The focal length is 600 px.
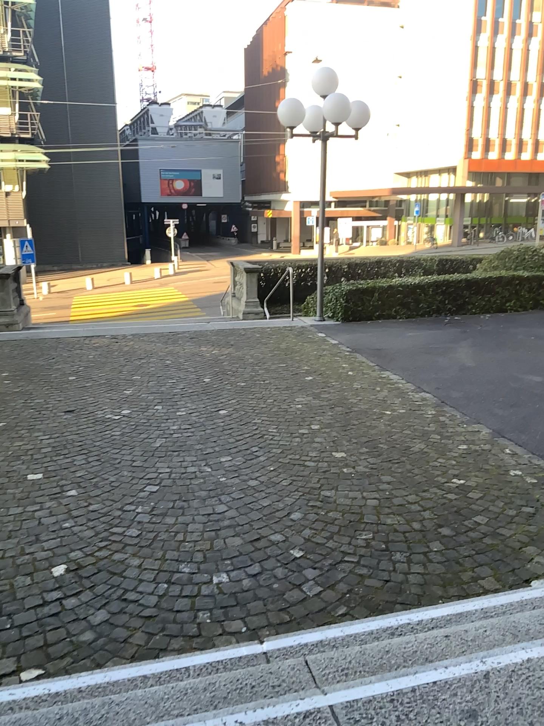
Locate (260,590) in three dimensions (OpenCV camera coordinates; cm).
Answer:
(-5, 124, 319)

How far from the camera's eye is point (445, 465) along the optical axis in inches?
185

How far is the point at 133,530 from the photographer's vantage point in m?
3.74

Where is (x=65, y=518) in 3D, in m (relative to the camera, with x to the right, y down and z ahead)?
(-1.31, 1.05, 3.85)

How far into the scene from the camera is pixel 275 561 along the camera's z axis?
3.44 meters

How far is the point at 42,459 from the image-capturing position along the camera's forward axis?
4754mm

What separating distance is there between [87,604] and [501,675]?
1.98m

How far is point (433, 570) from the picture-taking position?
336 cm

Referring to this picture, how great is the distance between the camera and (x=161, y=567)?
3373 millimetres

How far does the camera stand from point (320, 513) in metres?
3.99

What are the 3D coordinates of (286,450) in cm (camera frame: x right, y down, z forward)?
(13, 79, 499)

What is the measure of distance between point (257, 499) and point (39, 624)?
66.2 inches

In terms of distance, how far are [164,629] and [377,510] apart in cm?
170

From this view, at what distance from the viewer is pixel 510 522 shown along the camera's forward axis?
3.83 metres

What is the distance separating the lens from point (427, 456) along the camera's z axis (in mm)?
4883
